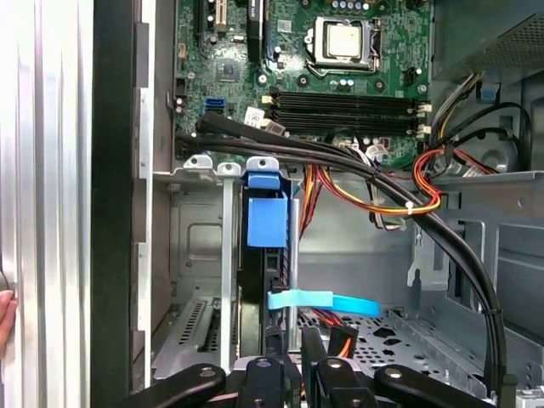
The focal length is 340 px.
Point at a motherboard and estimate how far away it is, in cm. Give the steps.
Position in the image: (314, 68)
Opposite edges: (175, 78), (428, 83)
Size in pixels = √((428 - 175)² + (83 - 78)²) = 253 px
Real size ≈ 24.4 cm
Distance from the camera = focal length × real size / size in pixels = 340 × 24.4 / 253 = 32.8 cm
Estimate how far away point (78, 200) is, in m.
0.33
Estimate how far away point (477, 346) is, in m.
0.26
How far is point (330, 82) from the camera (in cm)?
32.3
